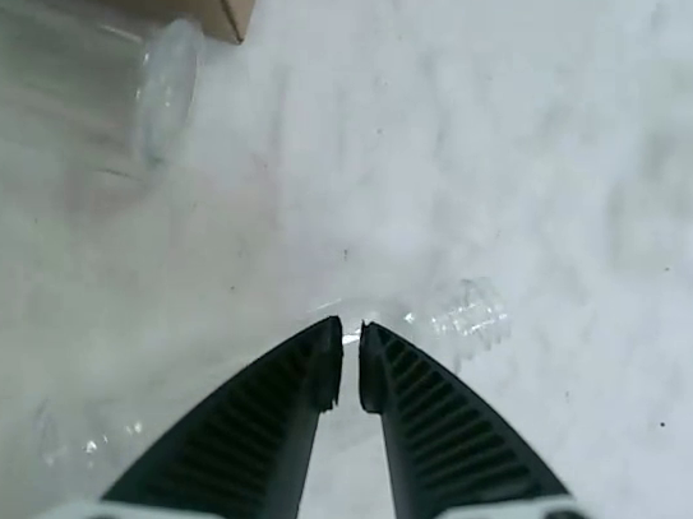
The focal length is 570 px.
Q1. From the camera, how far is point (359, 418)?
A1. 16.5cm

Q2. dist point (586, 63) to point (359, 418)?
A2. 12.3cm

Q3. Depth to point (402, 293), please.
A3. 16.5cm

